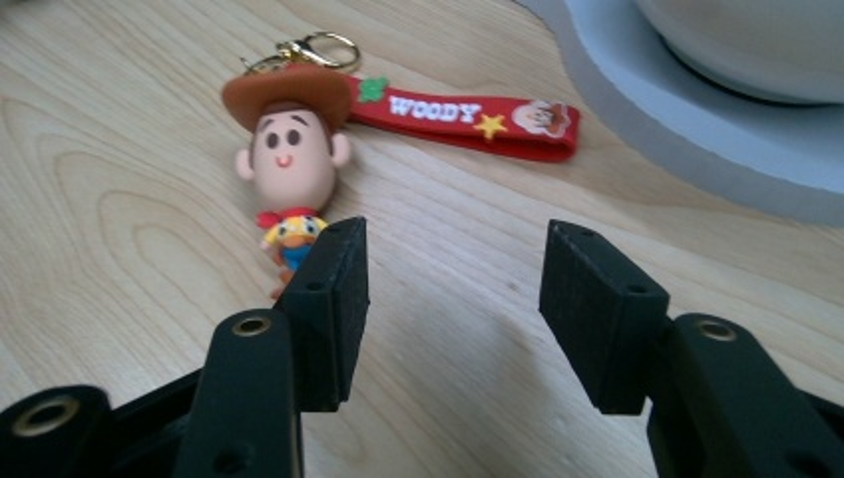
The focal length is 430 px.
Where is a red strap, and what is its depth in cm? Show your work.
Pixel: (510, 126)
Edges: (457, 143), (463, 96)
Size in the image = √((463 − 457)² + (143 − 96)²) = 47 px
Real size ≈ 1.7 cm
Depth = focal length × real size ÷ size in the image = 430 × 1.7 ÷ 47 = 15.6 cm
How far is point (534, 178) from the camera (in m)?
0.146
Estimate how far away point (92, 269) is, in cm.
13.4
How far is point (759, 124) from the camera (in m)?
0.139
